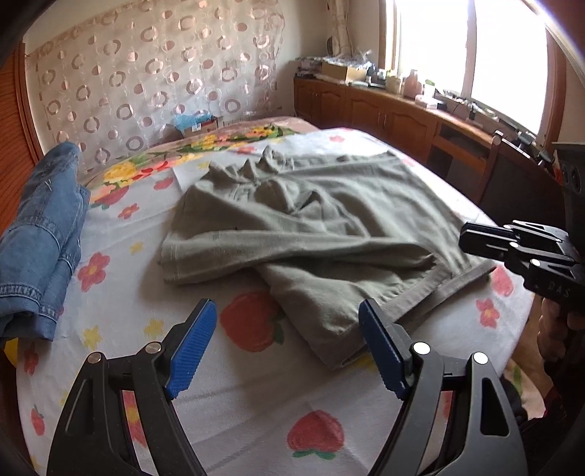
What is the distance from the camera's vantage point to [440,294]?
6.53 inches

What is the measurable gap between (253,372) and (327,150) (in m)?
0.361

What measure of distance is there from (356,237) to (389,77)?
192.3 cm

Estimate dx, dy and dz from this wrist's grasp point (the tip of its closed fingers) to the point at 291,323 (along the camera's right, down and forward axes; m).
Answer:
(0.003, 0.021, 0.036)

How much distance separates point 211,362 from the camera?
143mm

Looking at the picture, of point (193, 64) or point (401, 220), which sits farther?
point (193, 64)

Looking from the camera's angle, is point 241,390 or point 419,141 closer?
point 241,390

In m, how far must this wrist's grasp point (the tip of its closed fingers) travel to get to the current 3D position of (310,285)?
0.037

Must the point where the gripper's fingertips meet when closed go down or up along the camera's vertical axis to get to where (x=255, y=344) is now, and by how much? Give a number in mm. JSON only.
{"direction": "down", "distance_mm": 34}

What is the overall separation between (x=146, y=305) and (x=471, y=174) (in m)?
1.776

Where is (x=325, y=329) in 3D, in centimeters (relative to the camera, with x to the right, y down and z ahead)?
(2.5, 5.2, 14.0)

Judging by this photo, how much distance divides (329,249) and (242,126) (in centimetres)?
145.1

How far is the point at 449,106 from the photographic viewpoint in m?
1.073

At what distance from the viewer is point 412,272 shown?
0.186m

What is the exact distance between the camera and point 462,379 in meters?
0.053

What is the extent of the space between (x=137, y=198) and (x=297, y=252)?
0.895 feet

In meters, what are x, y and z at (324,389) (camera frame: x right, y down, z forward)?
(0.025, 0.094, 0.131)

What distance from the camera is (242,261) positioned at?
0.612 feet

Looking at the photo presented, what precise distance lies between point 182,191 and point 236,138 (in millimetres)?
1037

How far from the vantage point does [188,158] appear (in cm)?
101.9

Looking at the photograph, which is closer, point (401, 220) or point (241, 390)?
point (241, 390)

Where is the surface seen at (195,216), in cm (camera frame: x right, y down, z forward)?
(-10.3, -3.7, 23.8)

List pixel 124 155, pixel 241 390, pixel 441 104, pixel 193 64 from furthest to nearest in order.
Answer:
pixel 124 155
pixel 193 64
pixel 441 104
pixel 241 390

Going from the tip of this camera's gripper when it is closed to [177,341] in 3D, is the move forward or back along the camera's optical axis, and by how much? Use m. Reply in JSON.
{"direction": "back", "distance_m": 0.055}

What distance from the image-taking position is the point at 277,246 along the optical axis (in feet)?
0.634

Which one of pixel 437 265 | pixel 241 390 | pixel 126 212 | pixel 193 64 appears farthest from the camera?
pixel 193 64

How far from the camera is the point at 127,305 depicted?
0.560 feet
